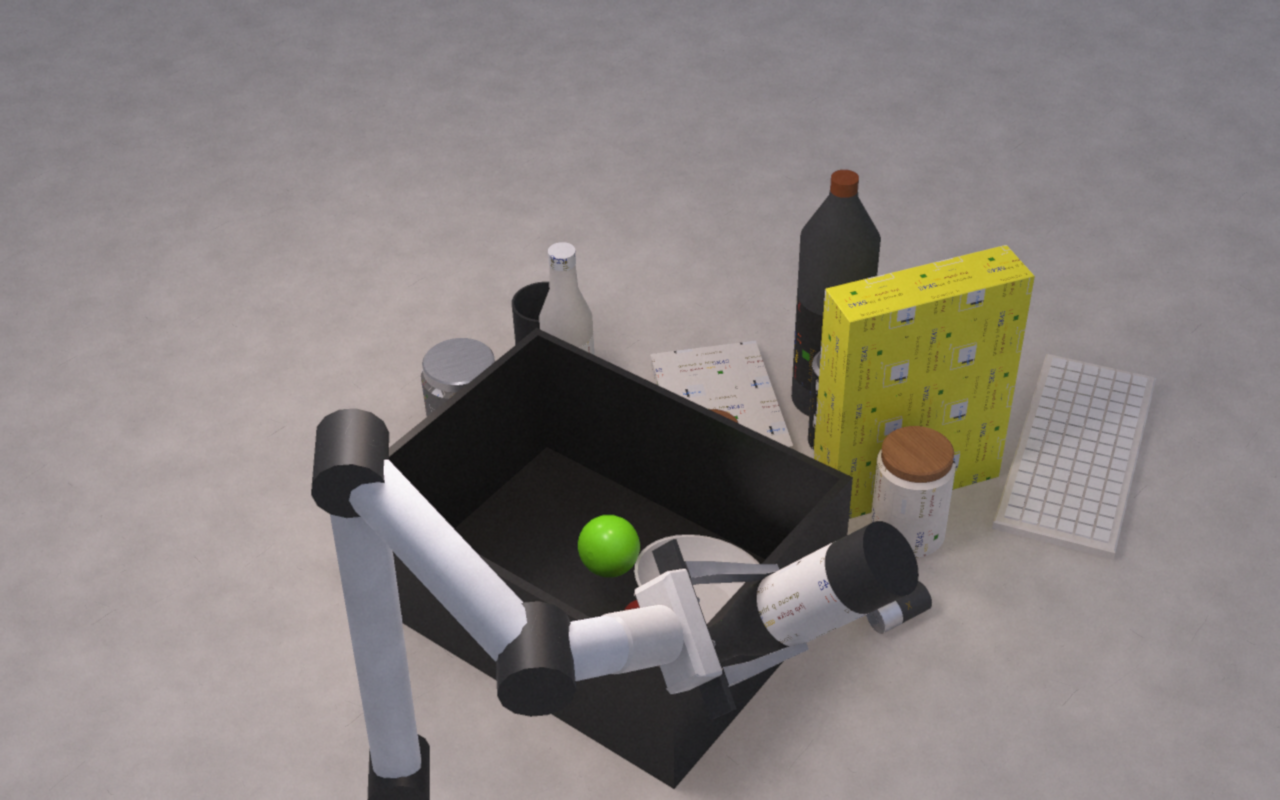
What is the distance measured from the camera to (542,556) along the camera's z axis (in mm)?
1730

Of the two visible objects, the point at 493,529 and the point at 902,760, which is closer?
the point at 902,760

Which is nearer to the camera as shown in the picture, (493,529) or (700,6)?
(493,529)

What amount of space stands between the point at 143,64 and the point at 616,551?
4.515ft

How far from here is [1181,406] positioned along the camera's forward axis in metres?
1.89

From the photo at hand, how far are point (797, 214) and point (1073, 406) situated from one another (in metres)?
0.51

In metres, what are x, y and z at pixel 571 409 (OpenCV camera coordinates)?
(-0.076, 0.011, 1.786)

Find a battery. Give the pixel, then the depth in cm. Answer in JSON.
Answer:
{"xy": [901, 610], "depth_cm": 163.1}

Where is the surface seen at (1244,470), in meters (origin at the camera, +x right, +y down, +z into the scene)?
(0.679, 0.079, 1.810)

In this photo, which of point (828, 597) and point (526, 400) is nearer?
point (828, 597)

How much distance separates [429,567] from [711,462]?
0.63 m

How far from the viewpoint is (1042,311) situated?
203.0 cm

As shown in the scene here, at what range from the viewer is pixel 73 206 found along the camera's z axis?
2247 mm

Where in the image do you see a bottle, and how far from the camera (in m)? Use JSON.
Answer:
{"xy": [819, 593], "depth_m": 1.215}

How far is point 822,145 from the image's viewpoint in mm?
2324

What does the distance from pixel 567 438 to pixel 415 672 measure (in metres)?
0.34

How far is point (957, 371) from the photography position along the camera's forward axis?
1.67 metres

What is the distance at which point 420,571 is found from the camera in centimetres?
109.7

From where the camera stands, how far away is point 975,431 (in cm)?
174.5
